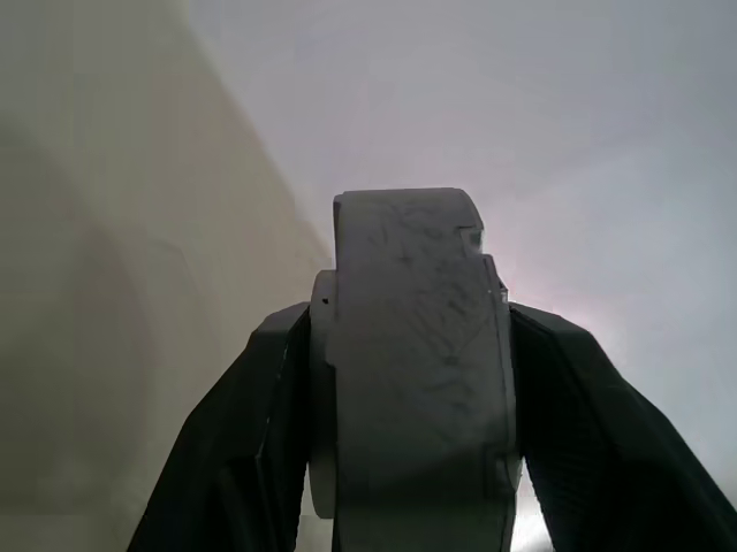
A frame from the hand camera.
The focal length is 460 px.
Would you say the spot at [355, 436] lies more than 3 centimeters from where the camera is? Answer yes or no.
yes

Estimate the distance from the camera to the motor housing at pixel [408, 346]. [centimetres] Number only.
7.6

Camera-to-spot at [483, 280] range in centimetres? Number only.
8.3

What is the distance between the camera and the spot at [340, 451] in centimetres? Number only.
6.8

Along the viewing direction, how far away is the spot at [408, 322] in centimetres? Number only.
7.8

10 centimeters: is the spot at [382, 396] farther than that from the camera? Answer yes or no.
no

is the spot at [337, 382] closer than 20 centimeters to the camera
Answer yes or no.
yes

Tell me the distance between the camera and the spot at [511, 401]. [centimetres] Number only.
7.2

